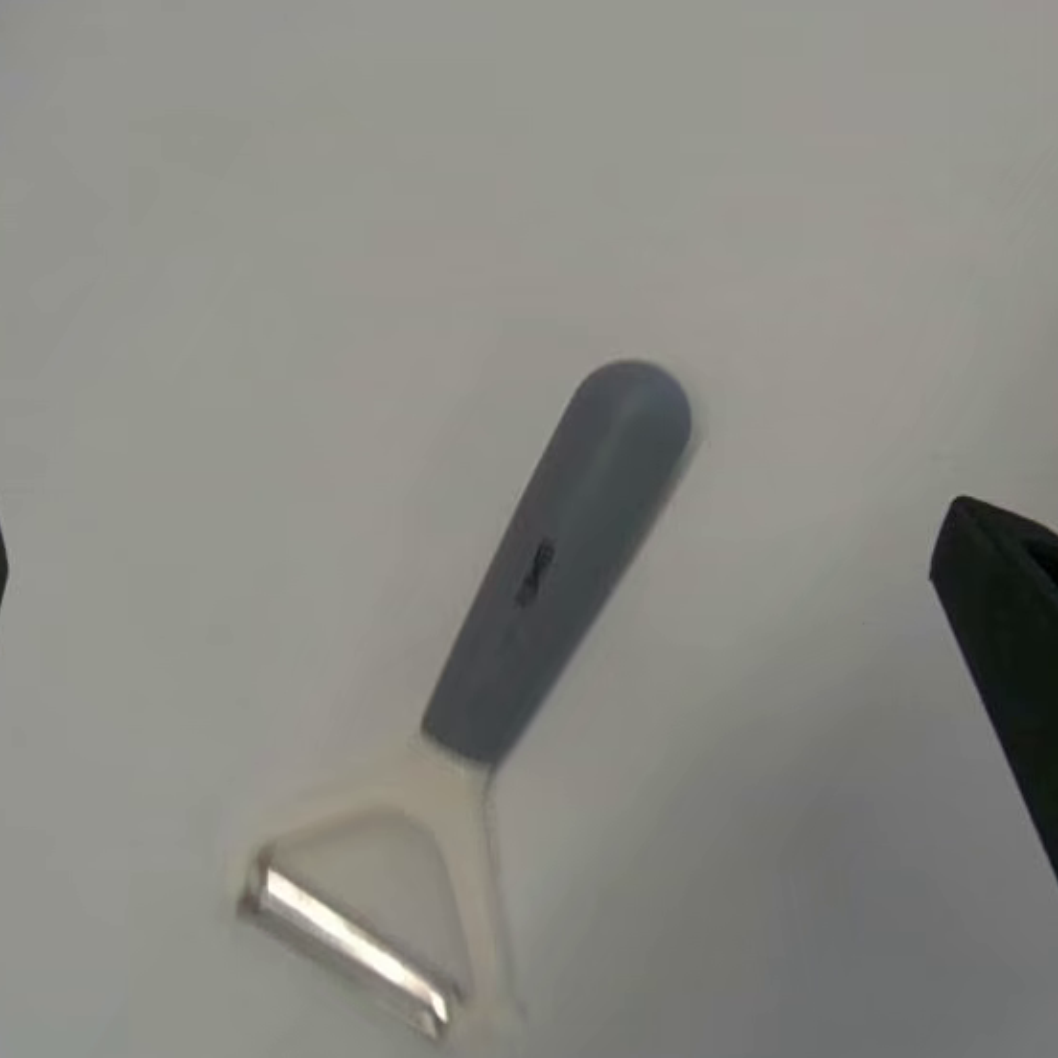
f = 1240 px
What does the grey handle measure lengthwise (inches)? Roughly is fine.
3
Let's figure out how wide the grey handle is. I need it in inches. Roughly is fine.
1
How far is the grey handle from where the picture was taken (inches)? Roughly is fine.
9
